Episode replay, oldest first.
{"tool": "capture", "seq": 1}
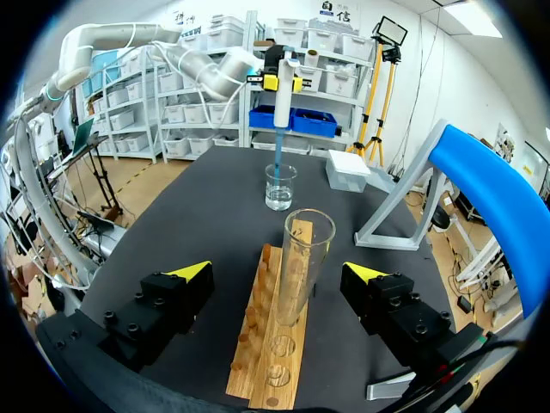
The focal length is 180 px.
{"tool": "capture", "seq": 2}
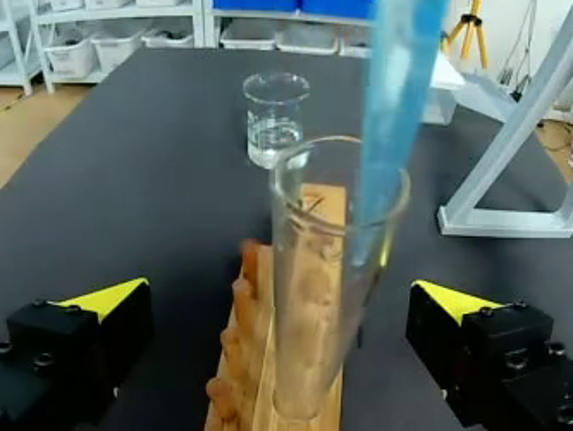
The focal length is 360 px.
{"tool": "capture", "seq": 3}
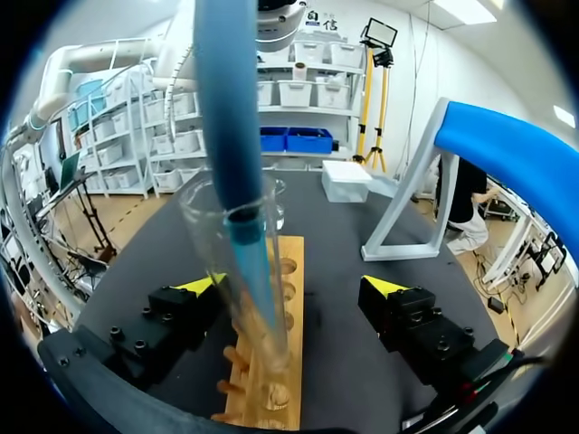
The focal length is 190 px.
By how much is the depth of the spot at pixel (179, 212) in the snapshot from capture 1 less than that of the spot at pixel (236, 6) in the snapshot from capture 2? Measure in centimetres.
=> 115.2 centimeters
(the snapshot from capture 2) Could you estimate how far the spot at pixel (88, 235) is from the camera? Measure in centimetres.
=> 29.9 centimeters
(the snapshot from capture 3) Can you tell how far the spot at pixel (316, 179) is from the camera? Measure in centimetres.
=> 57.6 centimeters
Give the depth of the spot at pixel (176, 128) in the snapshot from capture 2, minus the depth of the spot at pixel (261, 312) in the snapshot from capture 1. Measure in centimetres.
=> 21.5 centimeters
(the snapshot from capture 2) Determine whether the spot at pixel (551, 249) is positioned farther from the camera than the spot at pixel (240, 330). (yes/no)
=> Yes
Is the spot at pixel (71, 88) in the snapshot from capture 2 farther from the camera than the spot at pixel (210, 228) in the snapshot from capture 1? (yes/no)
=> Yes
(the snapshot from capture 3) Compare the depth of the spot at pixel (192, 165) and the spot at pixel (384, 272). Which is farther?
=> The spot at pixel (192, 165)
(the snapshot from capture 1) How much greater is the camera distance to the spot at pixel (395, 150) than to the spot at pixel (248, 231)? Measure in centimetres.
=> 172.6 centimeters
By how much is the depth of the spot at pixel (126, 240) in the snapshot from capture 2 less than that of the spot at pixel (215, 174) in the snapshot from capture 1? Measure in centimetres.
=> 20.0 centimeters
